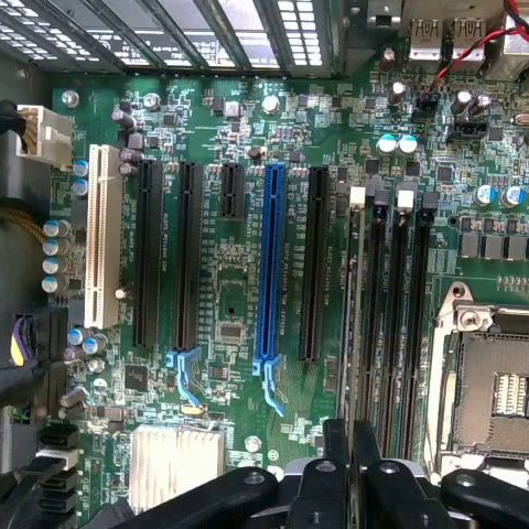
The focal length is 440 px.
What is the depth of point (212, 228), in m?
0.212
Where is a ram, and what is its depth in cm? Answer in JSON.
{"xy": [351, 309], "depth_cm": 20.7}
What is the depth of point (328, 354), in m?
0.210
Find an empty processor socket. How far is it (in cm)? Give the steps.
Pixel: (513, 391)
Edges: (507, 456), (518, 338)
Size in the image = sqrt((518 - 507)^2 + (456 - 338)^2) = 119 px
Real size: about 5.7 cm
Depth = focal length * real size / size in the image = 440 * 5.7 / 119 = 21.1 cm
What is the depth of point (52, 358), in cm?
20.8
